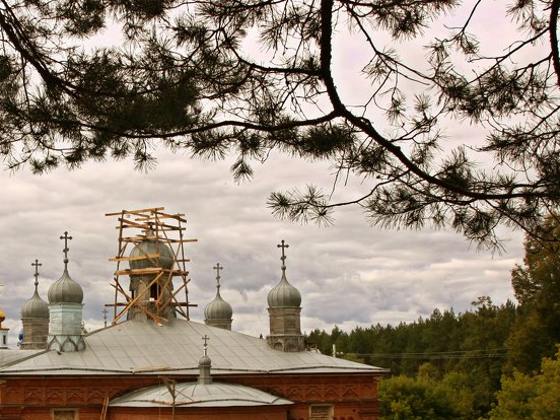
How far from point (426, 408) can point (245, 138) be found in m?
44.6

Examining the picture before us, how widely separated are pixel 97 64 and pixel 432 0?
2.36m

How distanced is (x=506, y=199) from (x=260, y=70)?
6.24 ft

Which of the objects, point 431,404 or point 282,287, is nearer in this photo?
point 282,287

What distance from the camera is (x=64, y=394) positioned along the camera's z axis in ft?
68.6

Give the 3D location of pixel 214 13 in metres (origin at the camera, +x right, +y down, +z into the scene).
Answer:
(-0.47, -1.38, 6.28)

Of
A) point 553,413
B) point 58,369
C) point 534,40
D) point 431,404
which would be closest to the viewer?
point 534,40

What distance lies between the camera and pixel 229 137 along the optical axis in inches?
250

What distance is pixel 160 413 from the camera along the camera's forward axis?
20.0 m

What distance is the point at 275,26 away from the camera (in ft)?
20.7

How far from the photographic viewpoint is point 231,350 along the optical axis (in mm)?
24527

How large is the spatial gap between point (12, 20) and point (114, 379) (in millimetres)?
16400

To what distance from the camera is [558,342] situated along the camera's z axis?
4130 centimetres

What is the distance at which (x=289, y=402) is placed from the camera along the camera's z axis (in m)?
21.9

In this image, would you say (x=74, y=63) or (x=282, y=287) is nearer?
(x=74, y=63)

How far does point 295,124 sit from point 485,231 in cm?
148

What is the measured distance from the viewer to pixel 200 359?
2289 cm

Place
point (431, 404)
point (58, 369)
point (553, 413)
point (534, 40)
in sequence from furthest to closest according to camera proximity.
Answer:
1. point (431, 404)
2. point (553, 413)
3. point (58, 369)
4. point (534, 40)

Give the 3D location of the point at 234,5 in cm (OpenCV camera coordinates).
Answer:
(-33, -143, 628)

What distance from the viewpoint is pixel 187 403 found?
65.2 feet

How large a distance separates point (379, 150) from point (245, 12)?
1.36 meters

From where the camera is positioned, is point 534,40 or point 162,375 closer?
point 534,40

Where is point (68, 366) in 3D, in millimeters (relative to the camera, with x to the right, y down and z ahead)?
(-5335, 3958, 21458)
